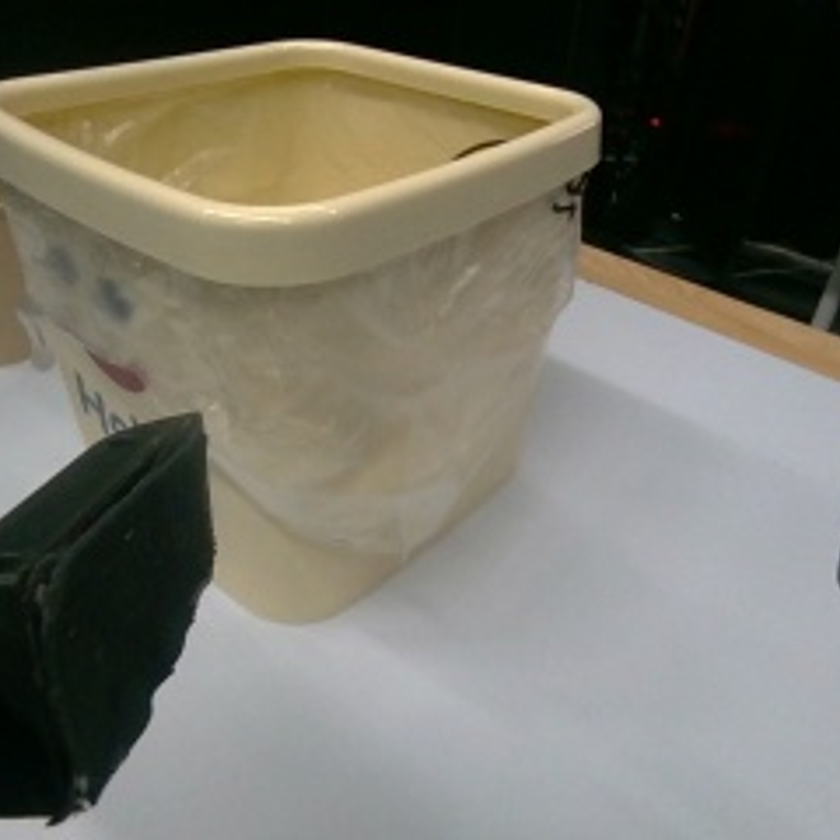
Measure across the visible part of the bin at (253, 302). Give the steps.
True size ≈ 17.8 cm
Opposite edges: (58, 365), (568, 292)
Apparent size = √((568 − 58)² + (365 − 292)²) = 515 px
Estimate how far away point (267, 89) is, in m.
0.318
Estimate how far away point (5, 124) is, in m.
0.210
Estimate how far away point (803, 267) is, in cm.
154.3
